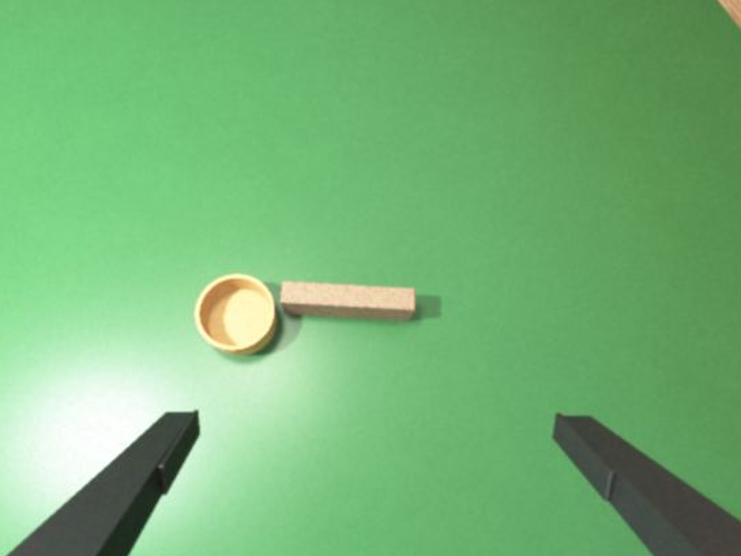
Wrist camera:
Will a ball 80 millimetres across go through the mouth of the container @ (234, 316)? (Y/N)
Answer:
N
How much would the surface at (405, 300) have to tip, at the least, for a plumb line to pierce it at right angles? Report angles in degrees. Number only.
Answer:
0
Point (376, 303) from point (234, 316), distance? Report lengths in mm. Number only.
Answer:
120
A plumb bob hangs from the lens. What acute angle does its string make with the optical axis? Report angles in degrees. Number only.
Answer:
22
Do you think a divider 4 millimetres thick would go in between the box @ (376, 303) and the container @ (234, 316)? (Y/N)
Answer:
Y
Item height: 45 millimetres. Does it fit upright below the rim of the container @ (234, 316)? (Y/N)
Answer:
N
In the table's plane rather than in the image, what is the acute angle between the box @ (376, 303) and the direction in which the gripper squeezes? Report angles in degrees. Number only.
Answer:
3
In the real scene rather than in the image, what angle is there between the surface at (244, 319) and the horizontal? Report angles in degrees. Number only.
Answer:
0
